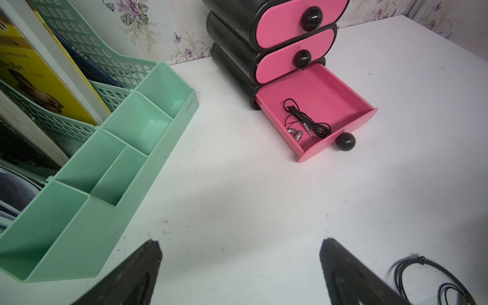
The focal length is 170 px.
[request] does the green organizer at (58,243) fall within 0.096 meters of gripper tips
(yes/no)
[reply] no
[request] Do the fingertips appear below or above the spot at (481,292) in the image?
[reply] In the image, the fingertips are above the spot at (481,292).
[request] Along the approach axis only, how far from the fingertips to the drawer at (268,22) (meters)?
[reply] 0.221 meters more.
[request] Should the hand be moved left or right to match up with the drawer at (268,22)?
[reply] Right for the drawer at (268,22).
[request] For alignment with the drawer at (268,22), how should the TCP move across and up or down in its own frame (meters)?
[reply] To center the drawer at (268,22) on the tool axis, the gripper moves 0.038 meters to the right and 0.128 meters up.
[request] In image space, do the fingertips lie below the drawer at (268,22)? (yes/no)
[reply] Yes.
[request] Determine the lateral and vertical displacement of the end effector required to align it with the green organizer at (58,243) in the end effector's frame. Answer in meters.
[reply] Go 0.185 meters to the left and 0.069 meters down.
